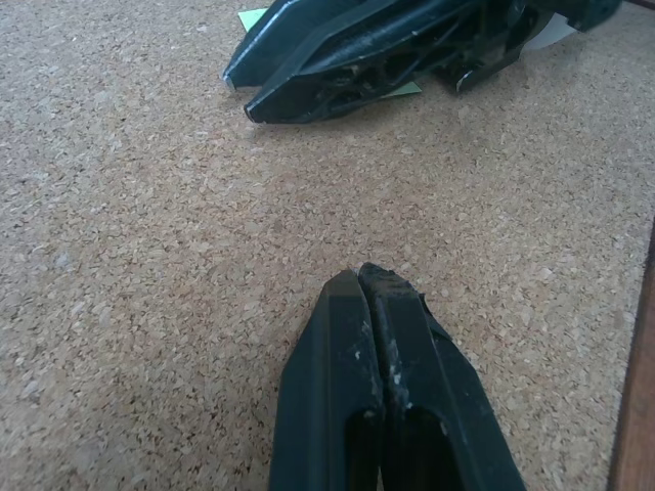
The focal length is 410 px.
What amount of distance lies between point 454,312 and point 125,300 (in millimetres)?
83

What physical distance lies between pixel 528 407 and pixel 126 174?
0.125 m

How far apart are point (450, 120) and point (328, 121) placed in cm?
4.5

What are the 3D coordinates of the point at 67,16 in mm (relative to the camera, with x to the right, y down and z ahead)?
(-106, -95, 162)

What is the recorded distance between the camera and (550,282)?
11.2 cm

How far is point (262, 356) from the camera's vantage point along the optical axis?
0.311 feet

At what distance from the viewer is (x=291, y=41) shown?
0.125 metres

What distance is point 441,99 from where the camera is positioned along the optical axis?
0.151 m

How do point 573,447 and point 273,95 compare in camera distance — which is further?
point 273,95

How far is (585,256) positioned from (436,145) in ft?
0.188

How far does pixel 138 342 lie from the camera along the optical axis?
9.4 cm

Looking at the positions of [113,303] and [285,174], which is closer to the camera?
[113,303]

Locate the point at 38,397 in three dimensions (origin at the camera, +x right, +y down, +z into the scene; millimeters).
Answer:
(-62, 32, 86)

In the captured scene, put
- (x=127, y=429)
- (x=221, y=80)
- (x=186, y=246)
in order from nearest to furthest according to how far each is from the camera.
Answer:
(x=127, y=429) < (x=186, y=246) < (x=221, y=80)

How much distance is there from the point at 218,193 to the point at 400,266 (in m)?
0.057

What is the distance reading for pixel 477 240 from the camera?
4.61 inches

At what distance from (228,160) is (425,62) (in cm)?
7.0

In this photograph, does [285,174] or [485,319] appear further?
[285,174]

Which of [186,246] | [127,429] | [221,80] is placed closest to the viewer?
[127,429]

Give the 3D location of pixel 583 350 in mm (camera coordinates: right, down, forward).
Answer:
(65, 25, 102)

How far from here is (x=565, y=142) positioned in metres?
0.144

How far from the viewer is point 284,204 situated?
0.119m

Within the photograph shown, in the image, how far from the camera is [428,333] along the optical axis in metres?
0.070
